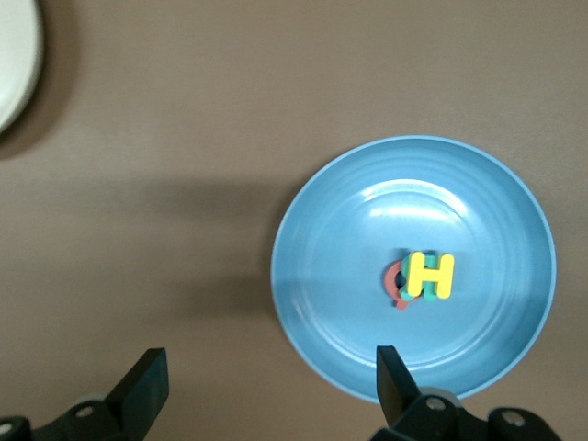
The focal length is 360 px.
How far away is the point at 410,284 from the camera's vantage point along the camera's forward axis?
248 millimetres

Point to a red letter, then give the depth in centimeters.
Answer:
(392,287), 26.6 centimeters

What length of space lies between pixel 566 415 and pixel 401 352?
0.137m

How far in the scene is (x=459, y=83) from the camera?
0.258 metres

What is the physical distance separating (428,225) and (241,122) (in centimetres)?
16.3

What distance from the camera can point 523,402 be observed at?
277 millimetres

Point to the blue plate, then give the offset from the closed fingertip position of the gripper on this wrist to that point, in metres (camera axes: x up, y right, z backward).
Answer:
(496, 212), offset (0.066, 0.156, -0.092)

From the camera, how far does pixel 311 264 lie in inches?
10.70

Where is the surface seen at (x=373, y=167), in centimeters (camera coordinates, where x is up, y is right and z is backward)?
(3.9, 5.6, -25.8)

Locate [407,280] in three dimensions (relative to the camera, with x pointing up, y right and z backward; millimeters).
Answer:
(-42, 79, -251)

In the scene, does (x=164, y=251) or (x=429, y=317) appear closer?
(x=429, y=317)

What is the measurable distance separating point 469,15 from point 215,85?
0.636 feet

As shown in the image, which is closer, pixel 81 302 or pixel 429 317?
pixel 429 317

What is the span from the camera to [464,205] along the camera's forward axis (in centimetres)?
26.1

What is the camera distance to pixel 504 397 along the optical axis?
278 millimetres

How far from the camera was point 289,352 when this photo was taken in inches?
11.46

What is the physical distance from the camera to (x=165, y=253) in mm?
293

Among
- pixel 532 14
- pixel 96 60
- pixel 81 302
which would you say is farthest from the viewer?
pixel 81 302

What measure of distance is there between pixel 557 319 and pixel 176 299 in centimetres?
30.0
